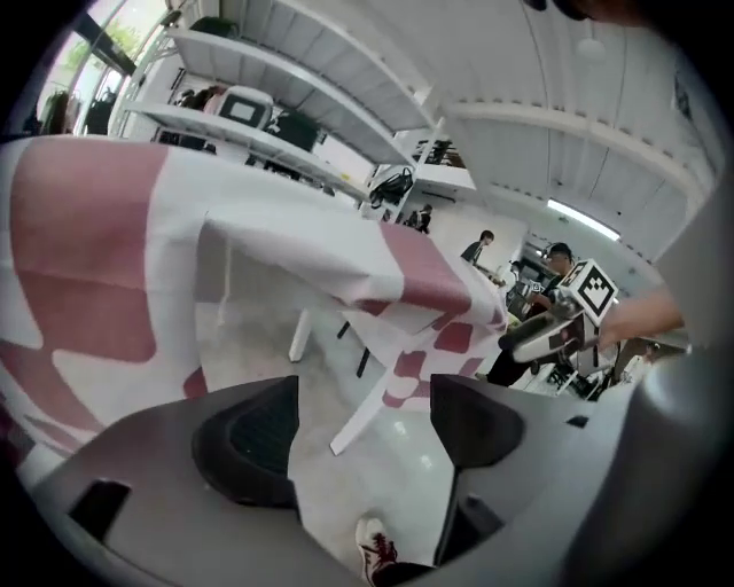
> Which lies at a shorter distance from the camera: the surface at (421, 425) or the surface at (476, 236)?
surface at (421, 425)
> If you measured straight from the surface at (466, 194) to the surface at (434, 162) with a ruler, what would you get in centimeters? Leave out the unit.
144
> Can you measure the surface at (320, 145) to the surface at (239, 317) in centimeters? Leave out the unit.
707
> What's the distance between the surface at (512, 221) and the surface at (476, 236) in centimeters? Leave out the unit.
99
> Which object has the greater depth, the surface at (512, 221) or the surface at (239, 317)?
surface at (512, 221)
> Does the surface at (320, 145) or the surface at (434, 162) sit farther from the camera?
surface at (320, 145)
